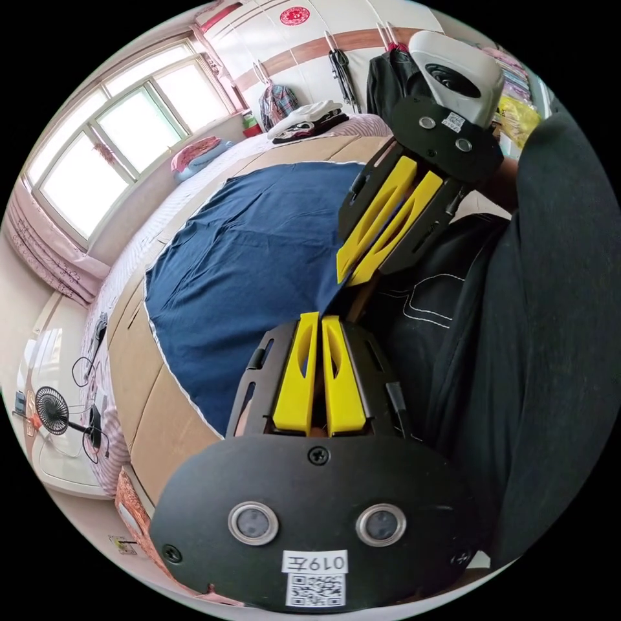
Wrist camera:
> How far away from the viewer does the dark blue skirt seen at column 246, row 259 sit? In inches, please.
15.0 in.
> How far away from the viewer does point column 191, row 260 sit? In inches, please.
18.9 in.
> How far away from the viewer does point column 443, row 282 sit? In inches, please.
7.4 in.
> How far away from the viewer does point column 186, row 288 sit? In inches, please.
16.5 in.
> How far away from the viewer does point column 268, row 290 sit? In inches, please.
12.7 in.
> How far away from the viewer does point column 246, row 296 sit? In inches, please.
13.1 in.
